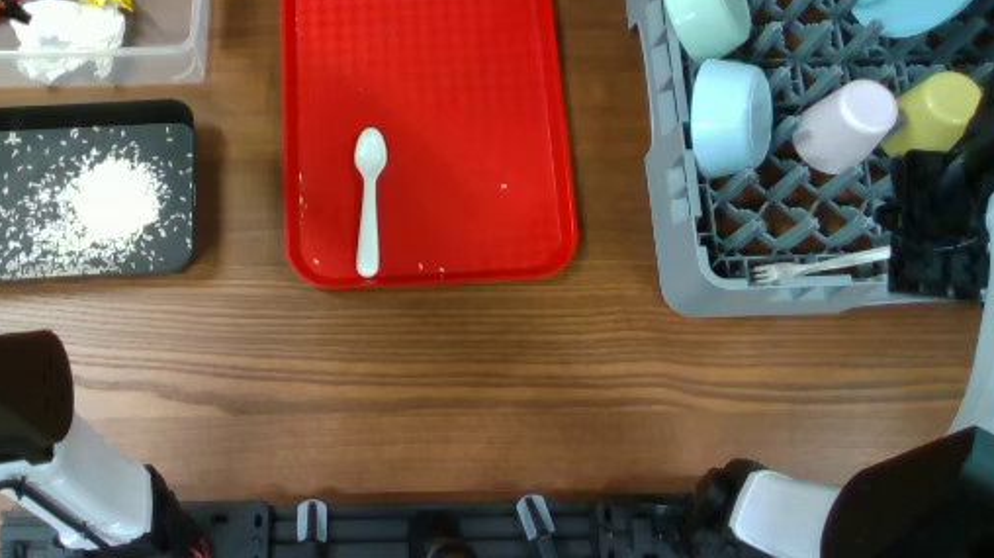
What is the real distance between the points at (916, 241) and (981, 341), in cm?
21.3
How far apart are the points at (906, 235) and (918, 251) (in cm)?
1.4
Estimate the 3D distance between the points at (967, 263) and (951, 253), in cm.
1.2
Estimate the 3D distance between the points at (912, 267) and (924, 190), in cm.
5.8
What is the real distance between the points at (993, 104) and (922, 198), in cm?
13.0
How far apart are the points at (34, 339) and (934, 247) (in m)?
0.623
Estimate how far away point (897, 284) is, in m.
0.682
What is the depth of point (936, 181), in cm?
63.0
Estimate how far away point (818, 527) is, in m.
0.542
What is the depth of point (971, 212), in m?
0.587
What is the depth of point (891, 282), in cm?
68.5
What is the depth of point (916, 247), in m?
0.667
